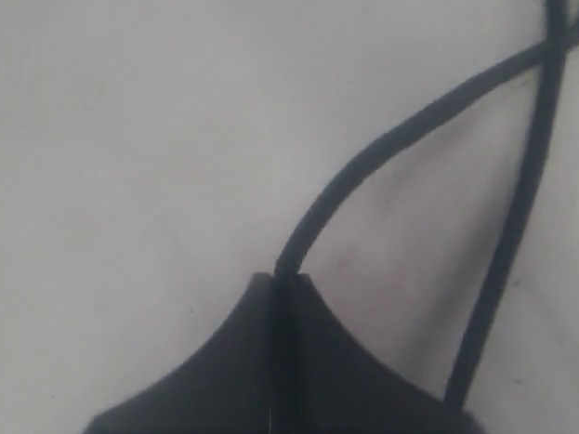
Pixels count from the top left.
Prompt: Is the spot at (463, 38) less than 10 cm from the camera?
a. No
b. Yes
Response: a

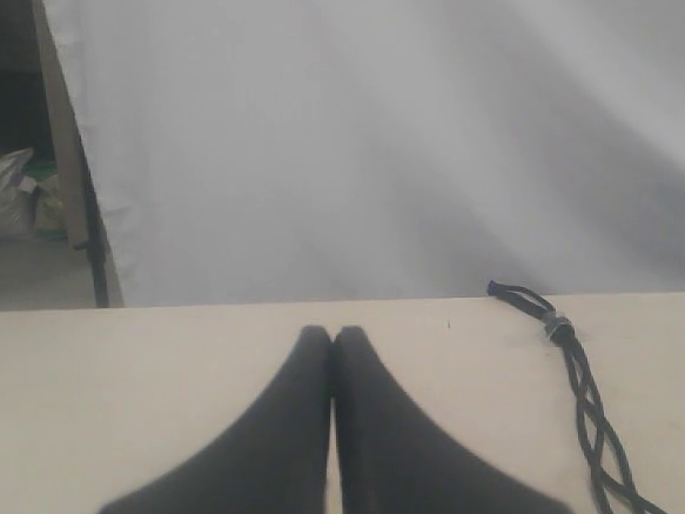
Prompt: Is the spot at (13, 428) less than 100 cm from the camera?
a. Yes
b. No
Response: a

